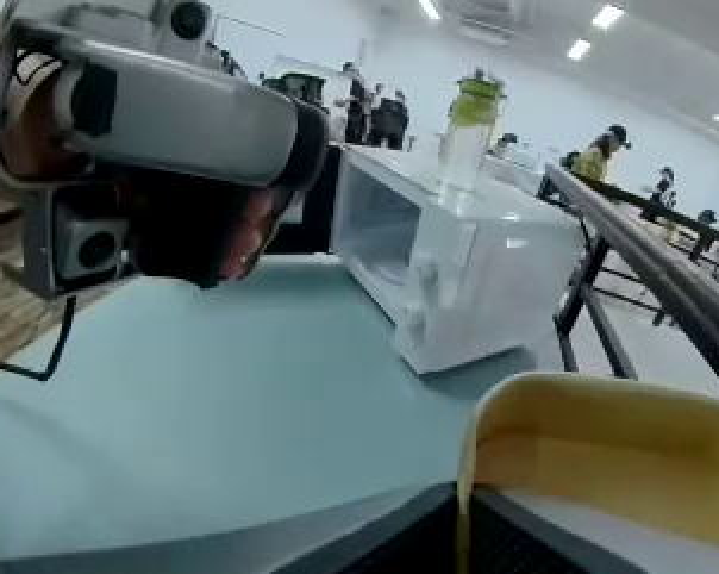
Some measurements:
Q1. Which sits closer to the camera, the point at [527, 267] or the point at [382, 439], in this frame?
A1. The point at [382, 439]

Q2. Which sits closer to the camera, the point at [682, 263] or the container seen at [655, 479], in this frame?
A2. The container seen at [655, 479]

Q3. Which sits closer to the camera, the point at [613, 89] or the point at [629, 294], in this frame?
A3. The point at [629, 294]

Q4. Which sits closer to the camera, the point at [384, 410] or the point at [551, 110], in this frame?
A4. The point at [384, 410]

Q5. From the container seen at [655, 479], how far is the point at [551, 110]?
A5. 6.473m

